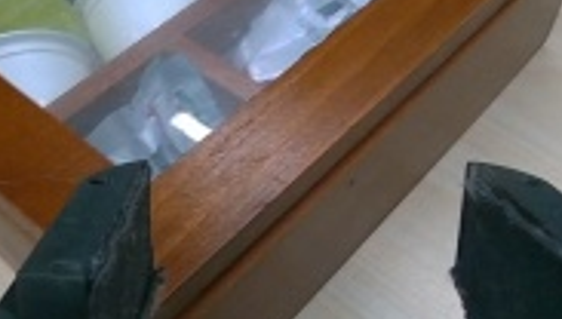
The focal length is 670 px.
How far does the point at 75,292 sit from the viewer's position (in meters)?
0.068

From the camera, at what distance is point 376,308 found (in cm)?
18.9

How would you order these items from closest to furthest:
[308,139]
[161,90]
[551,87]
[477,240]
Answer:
[477,240]
[308,139]
[161,90]
[551,87]

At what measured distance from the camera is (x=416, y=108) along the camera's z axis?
0.172 m

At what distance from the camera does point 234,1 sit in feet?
0.631

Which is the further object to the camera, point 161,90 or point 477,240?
point 161,90

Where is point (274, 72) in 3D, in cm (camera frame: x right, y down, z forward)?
(-0.2, -2.3, 17.2)

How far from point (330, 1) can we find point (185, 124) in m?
0.059

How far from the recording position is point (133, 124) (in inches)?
6.40

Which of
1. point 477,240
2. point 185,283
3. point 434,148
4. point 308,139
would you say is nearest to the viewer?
point 477,240

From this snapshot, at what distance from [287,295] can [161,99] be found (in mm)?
59

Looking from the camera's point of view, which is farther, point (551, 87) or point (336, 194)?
point (551, 87)

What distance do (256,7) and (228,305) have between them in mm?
90

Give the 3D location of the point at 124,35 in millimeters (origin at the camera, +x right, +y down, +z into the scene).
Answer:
(-44, -35, 185)

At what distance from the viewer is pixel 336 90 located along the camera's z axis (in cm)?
15.5

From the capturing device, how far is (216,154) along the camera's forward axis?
0.468 ft

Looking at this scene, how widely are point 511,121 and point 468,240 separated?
0.151 metres

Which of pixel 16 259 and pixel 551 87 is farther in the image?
pixel 551 87

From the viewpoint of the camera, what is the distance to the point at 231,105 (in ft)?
0.538

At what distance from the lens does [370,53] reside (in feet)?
0.533

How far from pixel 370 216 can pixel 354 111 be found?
0.164ft

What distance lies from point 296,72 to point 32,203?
6.7 cm

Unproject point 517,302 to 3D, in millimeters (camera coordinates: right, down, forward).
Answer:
(29, 18, 84)
